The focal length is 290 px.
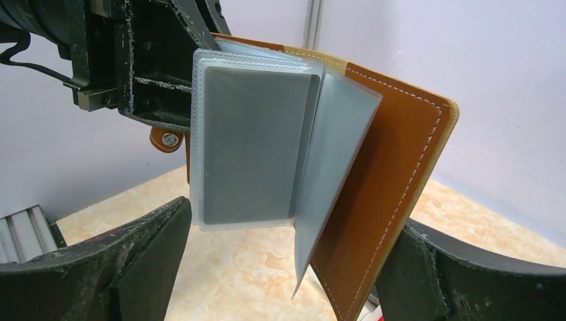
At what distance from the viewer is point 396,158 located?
93 mm

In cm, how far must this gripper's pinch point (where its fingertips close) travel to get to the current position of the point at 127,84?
9.8

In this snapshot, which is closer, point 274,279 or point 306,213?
point 306,213

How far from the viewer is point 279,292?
45.5 cm

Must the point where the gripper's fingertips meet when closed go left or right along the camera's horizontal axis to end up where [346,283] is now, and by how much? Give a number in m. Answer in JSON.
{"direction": "right", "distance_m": 0.029}

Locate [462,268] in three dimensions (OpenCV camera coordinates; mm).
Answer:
(43, 25, 68)

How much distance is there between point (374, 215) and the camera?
0.100 metres

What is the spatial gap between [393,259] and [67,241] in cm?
57.4

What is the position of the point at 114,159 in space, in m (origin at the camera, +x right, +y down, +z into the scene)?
(-0.359, -0.006, 0.610)

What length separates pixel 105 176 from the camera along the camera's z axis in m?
0.614

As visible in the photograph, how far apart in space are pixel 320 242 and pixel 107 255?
87mm

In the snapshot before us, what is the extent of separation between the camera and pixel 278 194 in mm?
157

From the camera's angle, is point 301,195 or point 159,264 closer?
point 159,264

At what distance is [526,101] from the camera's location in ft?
1.795

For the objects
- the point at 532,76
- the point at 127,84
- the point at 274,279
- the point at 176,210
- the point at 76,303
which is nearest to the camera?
the point at 76,303

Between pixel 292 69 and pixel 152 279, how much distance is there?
0.341ft

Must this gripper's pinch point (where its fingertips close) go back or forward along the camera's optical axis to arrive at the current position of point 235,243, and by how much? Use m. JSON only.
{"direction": "forward", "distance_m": 0.370}

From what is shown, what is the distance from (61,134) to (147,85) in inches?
19.13

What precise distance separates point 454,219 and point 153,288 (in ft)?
2.177

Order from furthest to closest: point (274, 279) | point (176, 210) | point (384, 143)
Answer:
point (274, 279), point (176, 210), point (384, 143)

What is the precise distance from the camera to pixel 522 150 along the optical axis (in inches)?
22.87

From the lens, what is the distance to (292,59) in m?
0.137

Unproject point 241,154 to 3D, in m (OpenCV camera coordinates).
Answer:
(-0.020, -0.004, 0.144)

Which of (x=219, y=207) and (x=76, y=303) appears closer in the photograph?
(x=76, y=303)

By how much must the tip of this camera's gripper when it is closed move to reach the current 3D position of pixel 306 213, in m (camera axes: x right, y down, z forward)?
(0.015, 0.005, -0.005)

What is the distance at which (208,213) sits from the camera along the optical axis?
15.5 centimetres

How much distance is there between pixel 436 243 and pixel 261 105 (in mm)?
90
